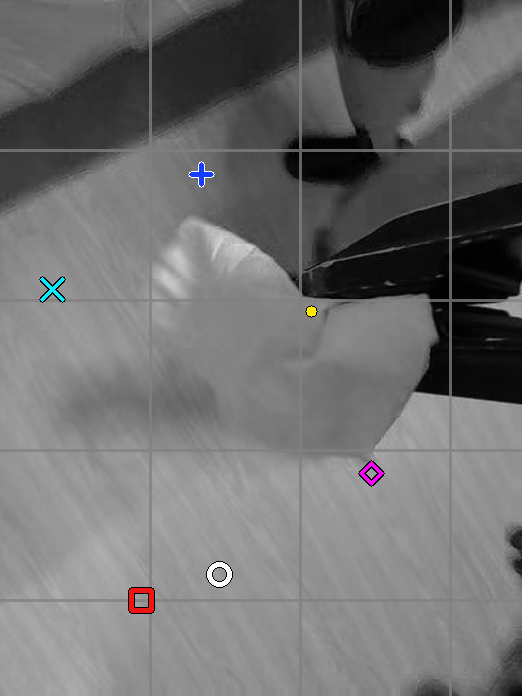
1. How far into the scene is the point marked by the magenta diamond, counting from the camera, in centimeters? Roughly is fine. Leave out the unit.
66
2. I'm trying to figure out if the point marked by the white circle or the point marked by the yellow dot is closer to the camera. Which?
point marked by the yellow dot
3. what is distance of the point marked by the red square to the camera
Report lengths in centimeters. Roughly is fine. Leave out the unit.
62
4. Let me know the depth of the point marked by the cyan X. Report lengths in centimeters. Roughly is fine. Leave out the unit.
61
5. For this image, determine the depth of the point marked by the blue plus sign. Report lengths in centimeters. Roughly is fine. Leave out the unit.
64
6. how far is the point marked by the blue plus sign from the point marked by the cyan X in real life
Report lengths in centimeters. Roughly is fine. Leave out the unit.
27
